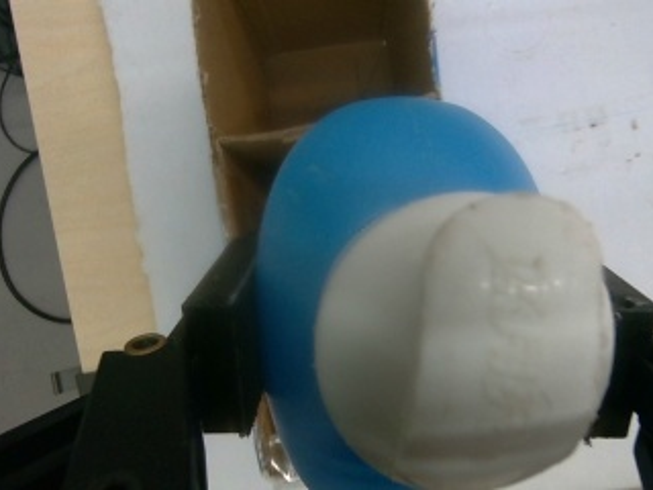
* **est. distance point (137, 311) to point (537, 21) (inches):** 16
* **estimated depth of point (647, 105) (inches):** 13
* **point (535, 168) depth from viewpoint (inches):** 13
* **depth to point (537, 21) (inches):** 13
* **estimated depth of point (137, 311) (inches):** 15
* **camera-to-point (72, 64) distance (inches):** 15
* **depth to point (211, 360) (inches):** 3
